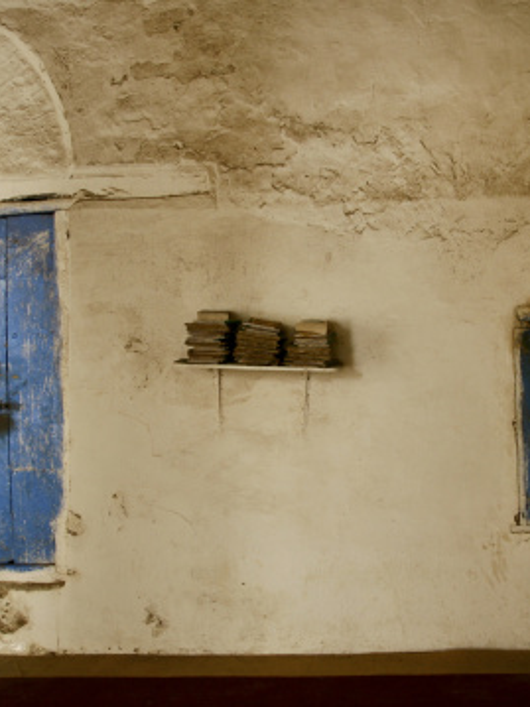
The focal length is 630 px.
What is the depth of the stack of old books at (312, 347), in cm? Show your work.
Edge pixels: (283, 360), (335, 360)
Physical span: about 27.9 cm
Span in pixels = 335 - 283 = 52 px
Distance = focal length * physical span / span in pixels = 630 * 27.9 / 52 = 338.0 cm
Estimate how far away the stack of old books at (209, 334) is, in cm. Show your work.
Edge pixels: (209, 310), (209, 364)
Physical span: about 29.0 cm
Span in pixels = 364 - 310 = 54 px
Distance = focal length * physical span / span in pixels = 630 * 29.0 / 54 = 338.3 cm
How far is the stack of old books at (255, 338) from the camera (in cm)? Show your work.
Edge pixels: (235, 341), (283, 341)
Physical span: about 25.9 cm
Span in pixels = 283 - 235 = 48 px
Distance = focal length * physical span / span in pixels = 630 * 25.9 / 48 = 339.9 cm
